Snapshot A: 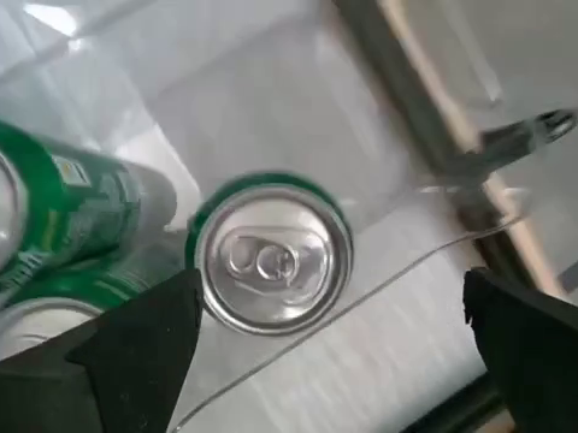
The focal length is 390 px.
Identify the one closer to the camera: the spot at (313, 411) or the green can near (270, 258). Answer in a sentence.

Of the spot at (313, 411) and the green can near (270, 258), the shallower in depth is the green can near (270, 258).

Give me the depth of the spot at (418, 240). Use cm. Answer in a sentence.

In camera coordinates, the spot at (418, 240) has a depth of 28.1 cm.

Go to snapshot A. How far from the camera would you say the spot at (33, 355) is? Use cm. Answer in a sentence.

Relative to the camera, the spot at (33, 355) sits at a depth of 6.2 cm.

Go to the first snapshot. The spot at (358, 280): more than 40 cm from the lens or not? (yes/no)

No

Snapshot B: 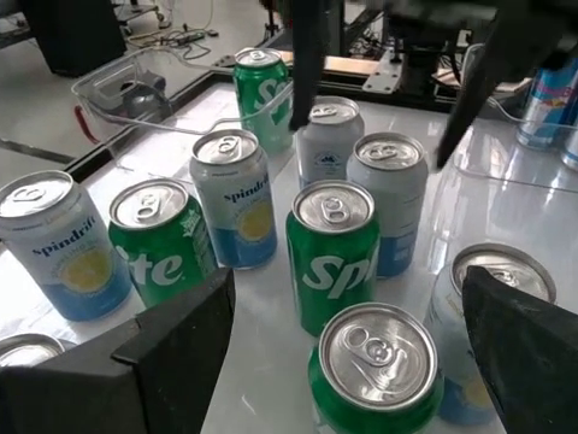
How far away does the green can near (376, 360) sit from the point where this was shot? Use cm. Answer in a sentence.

The distance from the camera to the green can near (376, 360) is 17.7 cm.

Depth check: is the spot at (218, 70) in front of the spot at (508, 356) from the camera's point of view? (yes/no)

No

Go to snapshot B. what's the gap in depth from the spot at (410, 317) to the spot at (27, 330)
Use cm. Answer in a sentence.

Relative to the spot at (410, 317), the spot at (27, 330) is further back by 16.6 cm.

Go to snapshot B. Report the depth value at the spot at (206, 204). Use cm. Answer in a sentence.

The camera is separated from the spot at (206, 204) by 33.5 cm.

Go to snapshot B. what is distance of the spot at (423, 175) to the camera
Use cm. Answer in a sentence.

The spot at (423, 175) is at a depth of 29.7 cm.

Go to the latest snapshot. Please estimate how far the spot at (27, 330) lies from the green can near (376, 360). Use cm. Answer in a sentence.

Between the spot at (27, 330) and the green can near (376, 360), the distance is 32.9 cm.

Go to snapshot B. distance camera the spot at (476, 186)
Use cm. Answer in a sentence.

The spot at (476, 186) has a depth from the camera of 46.2 cm.

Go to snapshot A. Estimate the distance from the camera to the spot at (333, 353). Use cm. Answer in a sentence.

Seen from the camera, the spot at (333, 353) lies at a depth of 27.8 cm.

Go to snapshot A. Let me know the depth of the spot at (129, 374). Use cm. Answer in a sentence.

Looking through the camera, the spot at (129, 374) is about 7.0 cm away.

